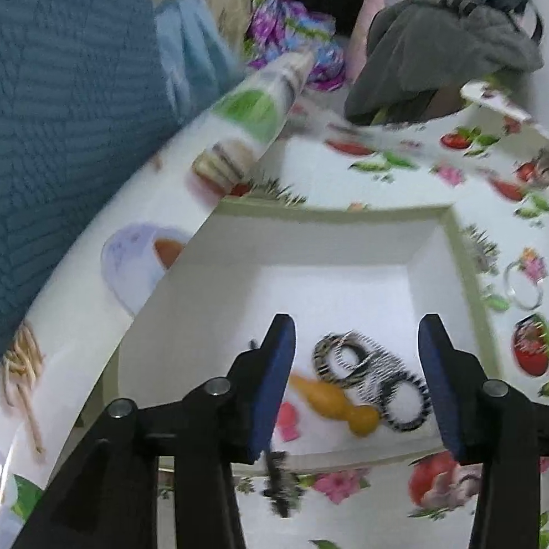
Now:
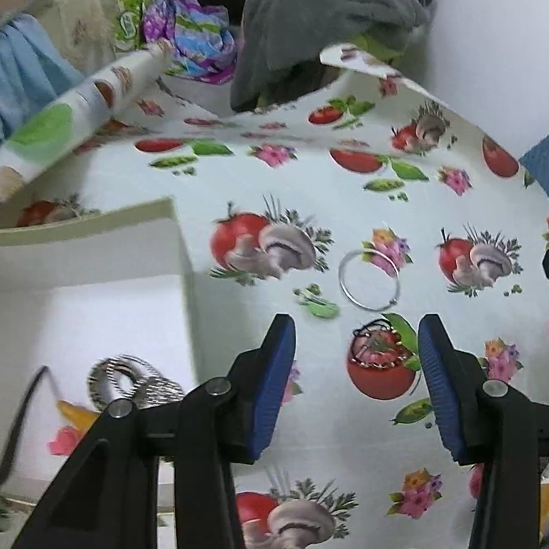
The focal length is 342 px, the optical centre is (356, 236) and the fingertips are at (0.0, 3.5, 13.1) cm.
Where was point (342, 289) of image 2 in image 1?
[508, 290]
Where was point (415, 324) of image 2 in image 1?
out of view
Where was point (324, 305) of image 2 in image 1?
[499, 301]
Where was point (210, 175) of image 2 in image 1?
[404, 185]
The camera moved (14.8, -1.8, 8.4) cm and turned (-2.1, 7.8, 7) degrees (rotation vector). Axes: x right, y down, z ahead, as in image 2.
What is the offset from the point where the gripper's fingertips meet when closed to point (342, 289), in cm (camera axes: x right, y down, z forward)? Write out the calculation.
Same point in image 1: (508, 290)
Lens distortion: too large to triangulate
Depth: about 31.7 cm
Right of the camera = (x - centre x) * depth / focal length = (342 - 356) * 31.7 / 342 = -1.3 cm
Down from the camera = (y - centre y) * depth / focal length = (289 - 236) * 31.7 / 342 = 4.9 cm
Offset = (right, down, depth) - fingertips = (-1.3, 4.9, 31.7) - (0.0, 3.5, 13.1) = (-1.3, 1.4, 18.6) cm
Between the fingers? no
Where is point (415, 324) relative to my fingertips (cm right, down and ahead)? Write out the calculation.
Same point in image 1: out of view, so can't triangulate
Depth: about 32.5 cm
Right of the camera: about 5.9 cm
Down from the camera: about 8.7 cm
Offset = (right, down, depth) - fingertips = (5.9, 8.7, 32.5) - (0.0, 3.5, 13.1) = (5.9, 5.2, 19.4) cm
Between the fingers? no
